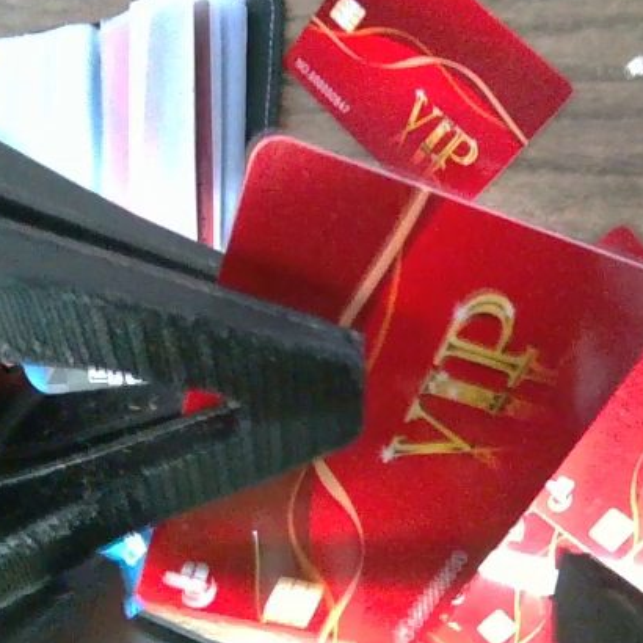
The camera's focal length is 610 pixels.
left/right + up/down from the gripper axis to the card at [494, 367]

20 mm right and 38 mm up.

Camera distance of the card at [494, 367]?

Roughly 80 mm.

